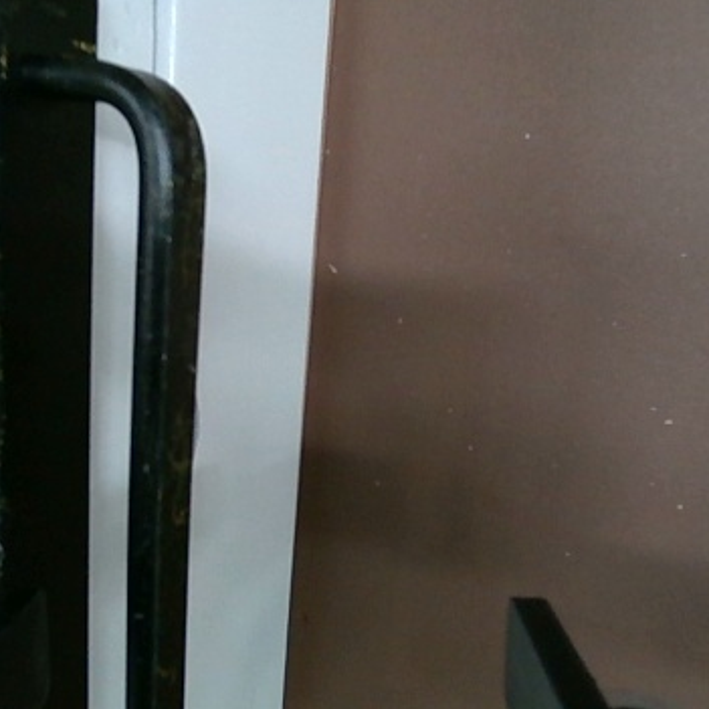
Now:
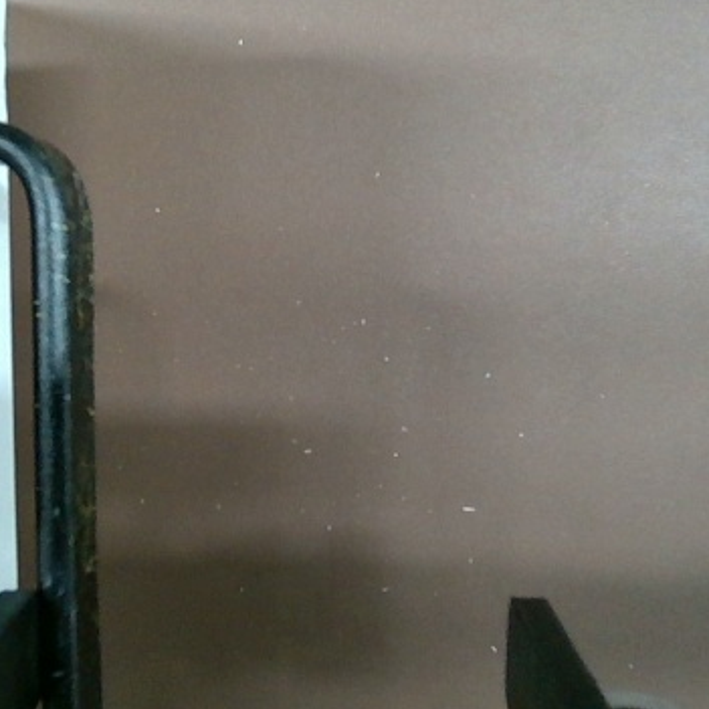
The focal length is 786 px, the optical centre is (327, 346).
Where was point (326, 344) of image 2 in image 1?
out of view
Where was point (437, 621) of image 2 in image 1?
out of view
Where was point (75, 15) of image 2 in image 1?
out of view
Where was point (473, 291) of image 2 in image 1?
out of view
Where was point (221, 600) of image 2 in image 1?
[543, 561]
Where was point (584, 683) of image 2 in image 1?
on the gripper
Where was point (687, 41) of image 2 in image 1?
out of view
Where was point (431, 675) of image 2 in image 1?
out of view
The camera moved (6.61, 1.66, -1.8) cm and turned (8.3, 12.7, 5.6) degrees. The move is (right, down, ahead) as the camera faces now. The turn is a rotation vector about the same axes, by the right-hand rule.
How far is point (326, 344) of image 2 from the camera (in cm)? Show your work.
Same point in image 1: out of view, so can't triangulate
Depth by eye: about 29.2 cm
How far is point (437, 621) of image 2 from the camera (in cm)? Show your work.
Same point in image 1: out of view, so can't triangulate
Depth by eye: about 29.1 cm
